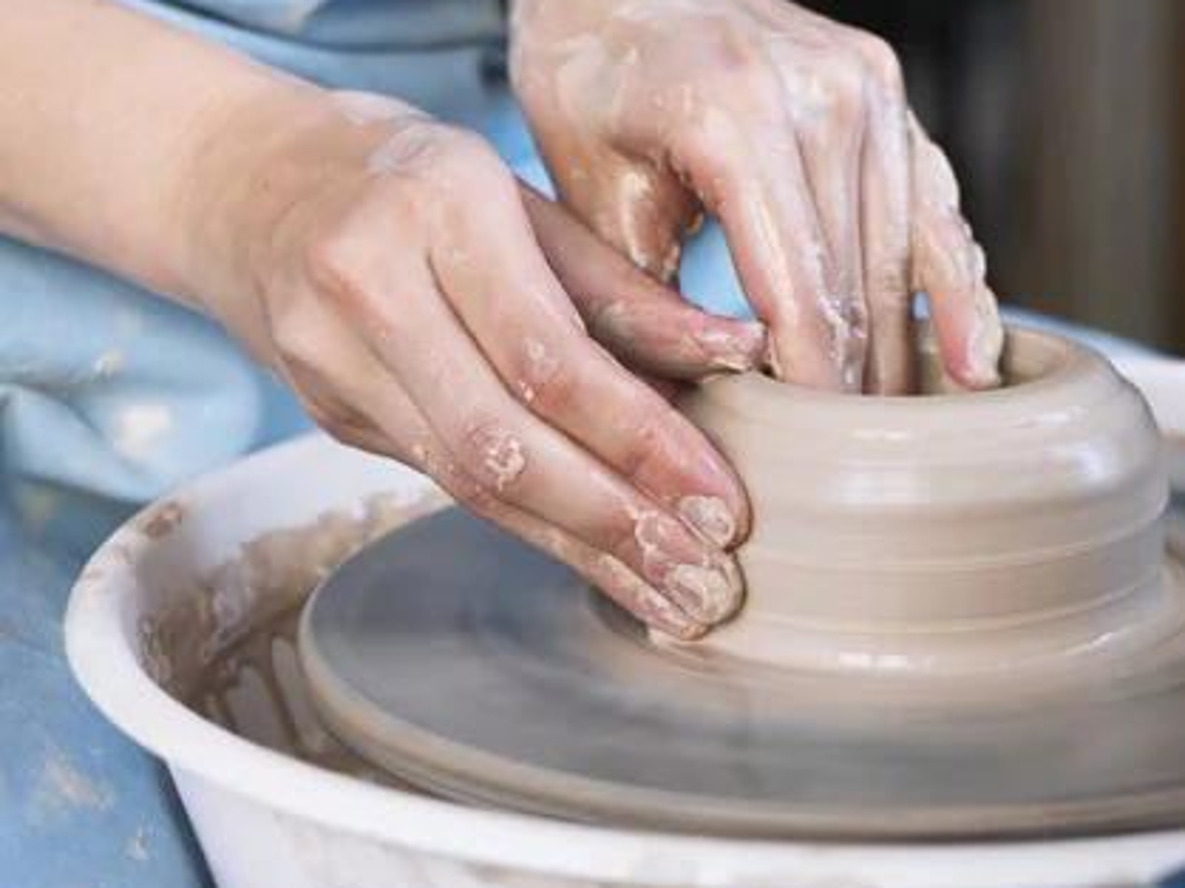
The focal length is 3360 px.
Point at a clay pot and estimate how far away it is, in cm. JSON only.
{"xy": [942, 517], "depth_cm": 85.2}
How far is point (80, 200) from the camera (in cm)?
95.8
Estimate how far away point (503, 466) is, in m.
0.863
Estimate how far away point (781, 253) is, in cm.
91.0
